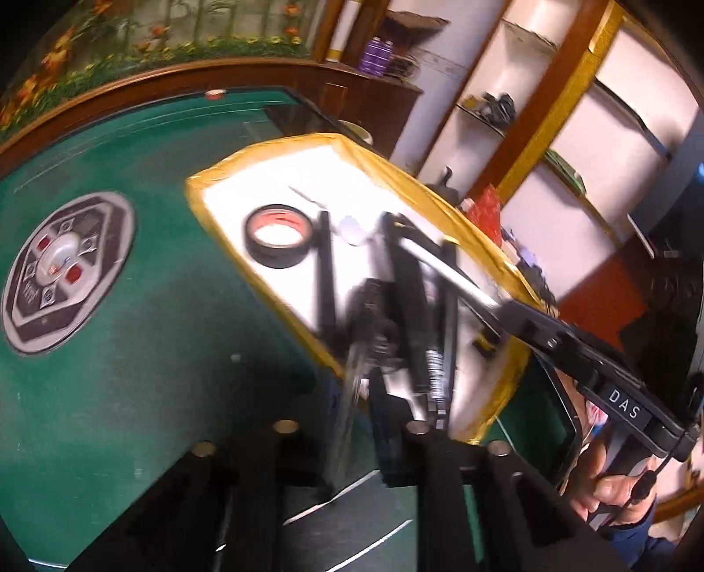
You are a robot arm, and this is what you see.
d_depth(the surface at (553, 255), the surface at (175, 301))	773 millimetres
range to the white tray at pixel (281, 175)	242 millimetres
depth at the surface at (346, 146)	271 millimetres
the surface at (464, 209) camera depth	1085 millimetres
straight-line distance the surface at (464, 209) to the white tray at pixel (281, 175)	1073 millimetres
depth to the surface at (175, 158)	251 millimetres
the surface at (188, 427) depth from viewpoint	129 millimetres
